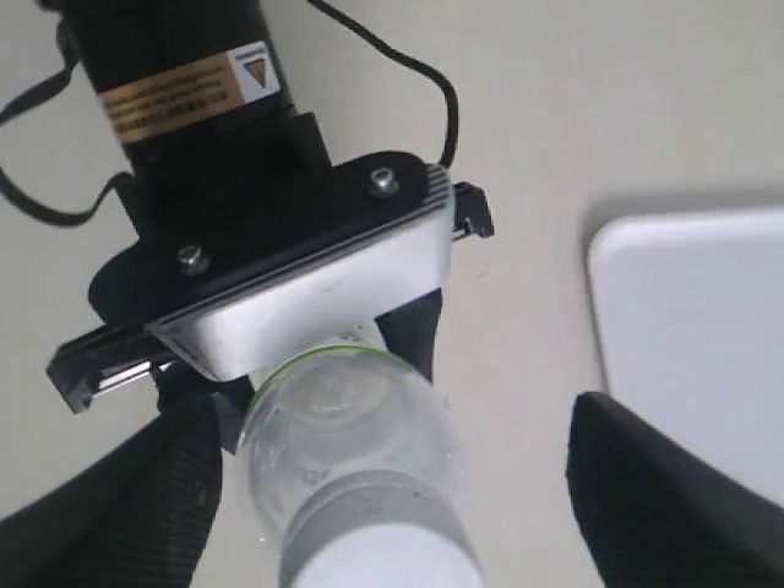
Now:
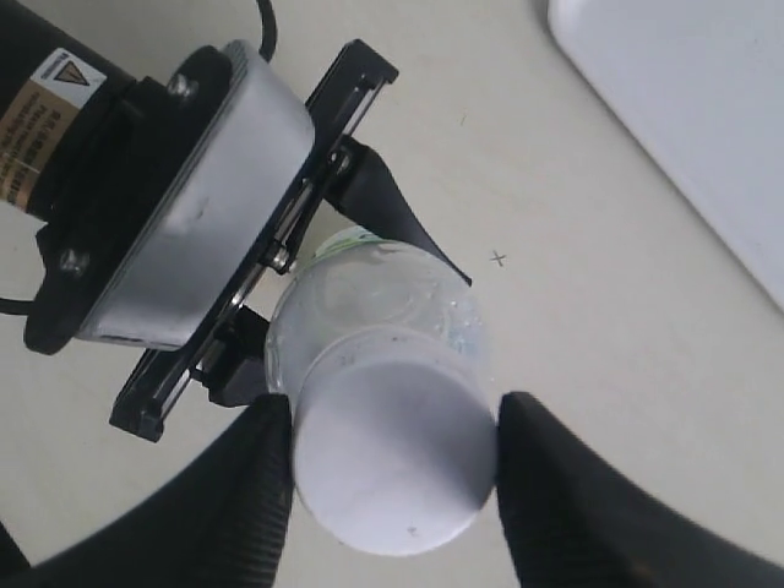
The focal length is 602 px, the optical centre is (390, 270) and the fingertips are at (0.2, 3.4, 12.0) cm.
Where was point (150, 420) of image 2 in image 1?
[83, 390]
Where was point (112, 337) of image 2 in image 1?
[178, 344]
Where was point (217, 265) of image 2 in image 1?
[306, 335]
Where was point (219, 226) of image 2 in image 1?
[335, 307]
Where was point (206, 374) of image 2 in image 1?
[164, 378]
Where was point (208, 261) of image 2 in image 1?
[303, 328]
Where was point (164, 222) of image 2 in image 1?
[300, 278]
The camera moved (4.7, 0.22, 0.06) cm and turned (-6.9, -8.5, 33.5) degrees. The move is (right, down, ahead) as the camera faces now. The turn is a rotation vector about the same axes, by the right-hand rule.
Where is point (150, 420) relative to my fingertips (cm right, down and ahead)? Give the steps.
Same point in image 1: (83, 390)
Lens distortion: small
With the camera's turn undone = (83, 390) rotated by (6.9, 8.5, -33.5) degrees = (277, 428)
Disparity in x = 277 − 150 = 127 px
Pixels from centre = 277 − 390 = -113 px
Depth = (focal length × move right − pixels from centre × move ahead) / disparity = (602 × 4.7 − (-113) × 0.06) / 127 = (2829.4 − (-6.78)) / 127 = 2836.18 / 127 = 22.3 cm
Right of the camera = (x − centre x) × depth / focal length = (150 − 390) × 22.3 / 602 = -8.9 cm
Down from the camera = (y − centre y) × depth / focal length = (420 − 270) × 22.3 / 602 = 5.6 cm
Offset = (right, down, depth) − fingertips = (-8.9, 5.6, 22.3) − (0.2, 3.4, 12.0) = (-9.1, 2.2, 10.3) cm
Would the fingertips close on that exact spot? no
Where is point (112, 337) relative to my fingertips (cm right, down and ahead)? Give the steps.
Same point in image 1: (178, 344)
Lens distortion: small
With the camera's turn undone = (178, 344) rotated by (6.9, 8.5, -33.5) degrees = (323, 348)
Disparity in x = 323 − 112 = 211 px
Pixels from centre = 323 − 390 = -67 px
Depth = (focal length × move right − pixels from centre × move ahead) / disparity = (602 × 4.7 − (-67) × 0.06) / 211 = (2829.4 − (-4.02)) / 211 = 2833.42 / 211 = 13.4 cm
Right of the camera = (x − centre x) × depth / focal length = (112 − 390) × 13.4 / 602 = -6.2 cm
Down from the camera = (y − centre y) × depth / focal length = (337 − 270) × 13.4 / 602 = 1.5 cm
Offset = (right, down, depth) − fingertips = (-6.2, 1.5, 13.4) − (0.2, 3.4, 12.0) = (-6.4, -1.9, 1.4) cm
Would the fingertips close on that exact spot? no
